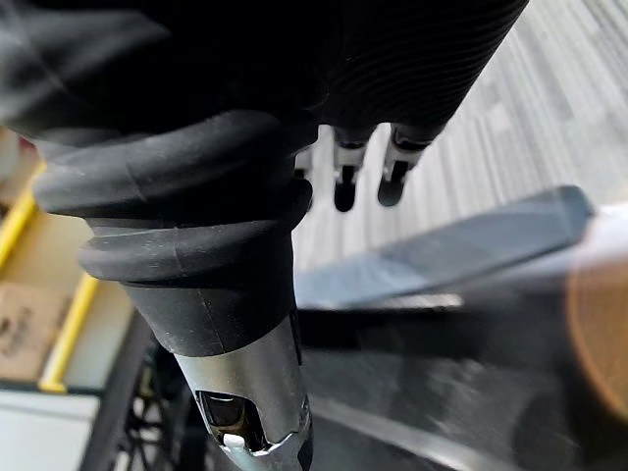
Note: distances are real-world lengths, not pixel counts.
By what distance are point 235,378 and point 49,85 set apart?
0.071m

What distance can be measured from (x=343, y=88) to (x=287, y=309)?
0.213 feet

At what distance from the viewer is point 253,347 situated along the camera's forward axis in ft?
0.256

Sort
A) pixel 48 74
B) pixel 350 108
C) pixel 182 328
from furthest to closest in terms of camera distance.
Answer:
pixel 350 108, pixel 182 328, pixel 48 74

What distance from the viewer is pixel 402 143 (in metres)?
0.131

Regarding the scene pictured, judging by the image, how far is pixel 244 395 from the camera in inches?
3.22

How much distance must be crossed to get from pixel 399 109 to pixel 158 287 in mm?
89

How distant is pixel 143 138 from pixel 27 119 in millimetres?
16

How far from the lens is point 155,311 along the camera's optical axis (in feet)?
0.219

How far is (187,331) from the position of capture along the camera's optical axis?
0.070 meters

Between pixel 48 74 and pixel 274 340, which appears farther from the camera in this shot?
pixel 274 340

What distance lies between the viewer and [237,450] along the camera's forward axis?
84 mm

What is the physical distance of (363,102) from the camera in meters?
0.092

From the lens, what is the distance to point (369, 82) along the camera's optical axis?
83 millimetres

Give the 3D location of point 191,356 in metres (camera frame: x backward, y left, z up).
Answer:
(-0.073, 0.028, -0.027)

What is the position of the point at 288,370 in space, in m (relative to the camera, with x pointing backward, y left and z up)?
(-0.090, 0.005, -0.037)

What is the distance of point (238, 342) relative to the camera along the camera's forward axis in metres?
0.075

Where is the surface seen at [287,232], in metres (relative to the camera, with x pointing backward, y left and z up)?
(-0.068, 0.004, 0.004)

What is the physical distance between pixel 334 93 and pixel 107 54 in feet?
0.206

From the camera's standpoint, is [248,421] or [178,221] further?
[248,421]

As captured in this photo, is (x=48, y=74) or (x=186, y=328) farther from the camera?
(x=186, y=328)

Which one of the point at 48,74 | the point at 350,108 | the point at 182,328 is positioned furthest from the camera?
the point at 350,108
